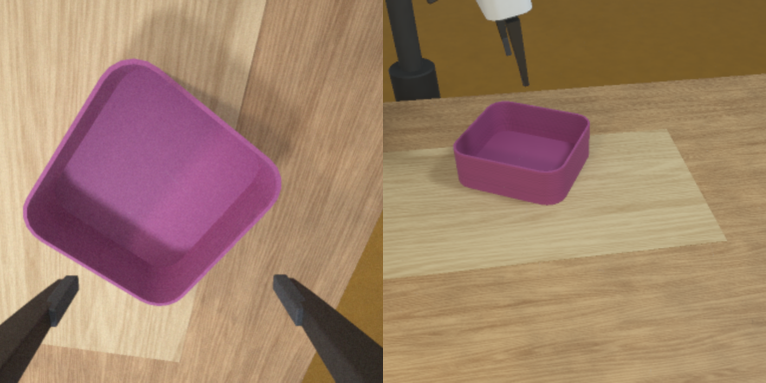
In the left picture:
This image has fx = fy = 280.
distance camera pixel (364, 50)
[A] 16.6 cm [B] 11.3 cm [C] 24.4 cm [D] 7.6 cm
[C]
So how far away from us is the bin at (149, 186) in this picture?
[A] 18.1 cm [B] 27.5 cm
[B]
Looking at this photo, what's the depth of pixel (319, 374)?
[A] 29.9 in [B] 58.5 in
[B]
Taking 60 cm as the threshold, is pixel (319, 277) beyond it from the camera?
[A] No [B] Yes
[A]
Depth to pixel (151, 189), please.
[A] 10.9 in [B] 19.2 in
[A]
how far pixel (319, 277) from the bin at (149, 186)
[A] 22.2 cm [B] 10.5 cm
[A]
